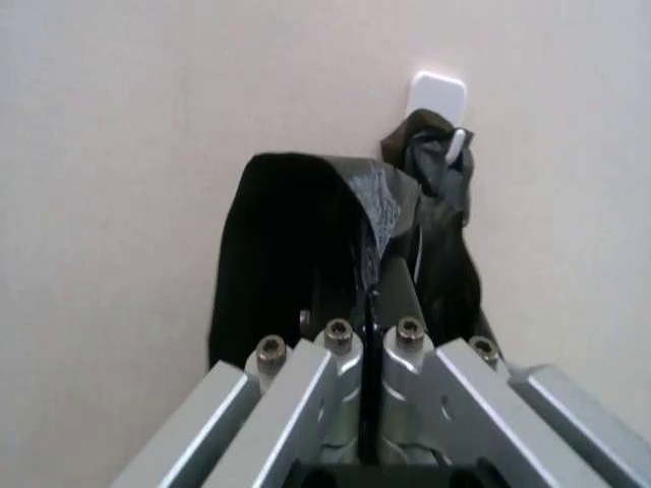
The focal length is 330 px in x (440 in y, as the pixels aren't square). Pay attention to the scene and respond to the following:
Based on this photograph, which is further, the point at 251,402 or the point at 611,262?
the point at 611,262

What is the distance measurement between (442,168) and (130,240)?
22.3 centimetres

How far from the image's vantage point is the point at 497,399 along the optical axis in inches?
2.66

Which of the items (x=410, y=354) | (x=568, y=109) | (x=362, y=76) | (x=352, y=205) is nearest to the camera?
(x=410, y=354)

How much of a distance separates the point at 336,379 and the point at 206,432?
0.033 meters

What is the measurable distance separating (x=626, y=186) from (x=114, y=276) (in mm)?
484

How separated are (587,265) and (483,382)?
39.7 cm

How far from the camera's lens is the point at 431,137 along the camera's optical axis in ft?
0.806

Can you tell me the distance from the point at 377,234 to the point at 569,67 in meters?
0.281

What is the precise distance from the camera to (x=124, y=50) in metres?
0.191

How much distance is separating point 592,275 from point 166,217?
0.445 metres

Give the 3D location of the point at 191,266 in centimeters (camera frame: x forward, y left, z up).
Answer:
(24.2, 9.5, -1.1)

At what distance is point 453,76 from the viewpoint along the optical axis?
256 millimetres

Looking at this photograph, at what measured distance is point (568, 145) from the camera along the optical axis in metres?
0.308

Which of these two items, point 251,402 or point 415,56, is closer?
point 251,402

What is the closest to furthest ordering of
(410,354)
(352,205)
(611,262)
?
(410,354) < (352,205) < (611,262)

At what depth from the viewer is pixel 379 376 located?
3.88 inches

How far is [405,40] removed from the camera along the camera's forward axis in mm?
237

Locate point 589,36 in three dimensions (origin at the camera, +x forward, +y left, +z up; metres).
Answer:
(0.283, -0.232, 0.137)

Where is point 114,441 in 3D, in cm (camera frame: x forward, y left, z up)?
(26.8, 16.9, -11.9)

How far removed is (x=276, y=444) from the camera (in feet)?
0.209

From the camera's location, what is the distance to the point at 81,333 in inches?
9.22
